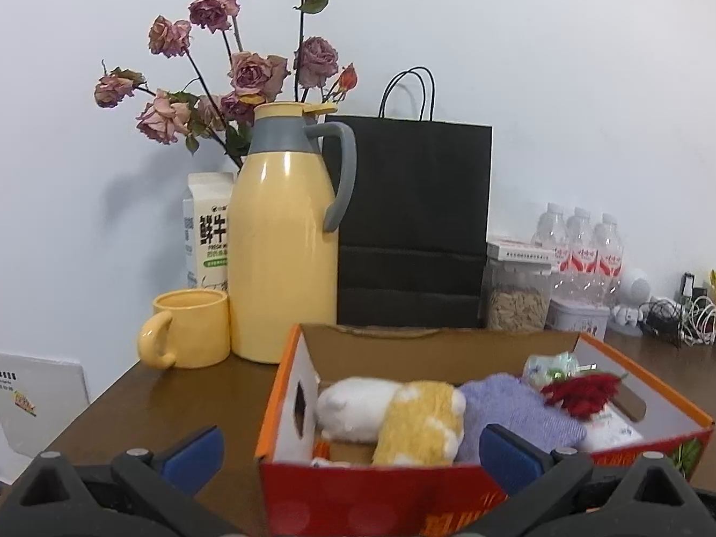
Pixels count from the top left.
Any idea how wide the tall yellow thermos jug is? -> I'd estimate 0.129 m.
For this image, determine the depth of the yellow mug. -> Roughly 0.430 m from the viewpoint.
